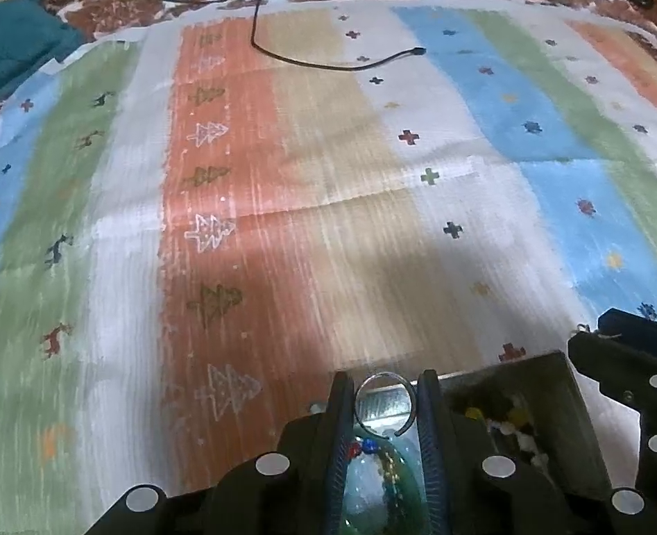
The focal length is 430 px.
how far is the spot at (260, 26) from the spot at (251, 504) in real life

607 mm

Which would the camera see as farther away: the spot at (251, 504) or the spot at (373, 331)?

the spot at (373, 331)

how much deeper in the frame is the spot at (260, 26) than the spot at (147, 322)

249 mm

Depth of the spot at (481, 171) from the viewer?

359 mm

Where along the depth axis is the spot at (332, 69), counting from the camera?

460 mm

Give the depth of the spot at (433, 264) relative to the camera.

310 mm

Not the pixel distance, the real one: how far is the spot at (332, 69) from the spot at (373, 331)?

327 mm

